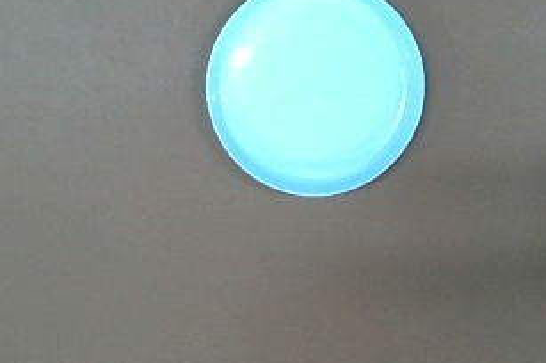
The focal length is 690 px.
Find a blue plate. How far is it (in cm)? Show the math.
Pixel: (313, 84)
Endpoints: (205, 87), (425, 87)
Span in pixels = 425 - 205 = 220 px
Physical span ≈ 18.9 cm
Depth = focal length × physical span / span in pixels = 690 × 18.9 / 220 = 59.3 cm
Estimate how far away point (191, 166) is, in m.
0.614
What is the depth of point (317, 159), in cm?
60.7
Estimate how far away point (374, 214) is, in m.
0.619
